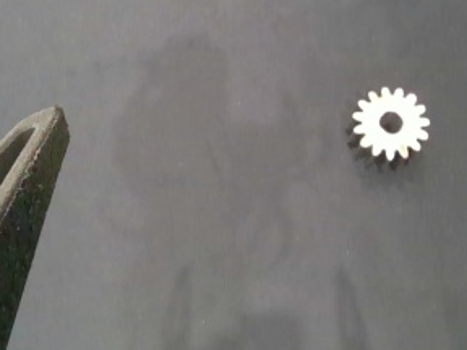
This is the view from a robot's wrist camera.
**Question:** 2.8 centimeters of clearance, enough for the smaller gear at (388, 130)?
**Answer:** No.

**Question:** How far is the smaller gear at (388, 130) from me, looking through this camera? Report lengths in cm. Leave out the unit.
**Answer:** 36.3

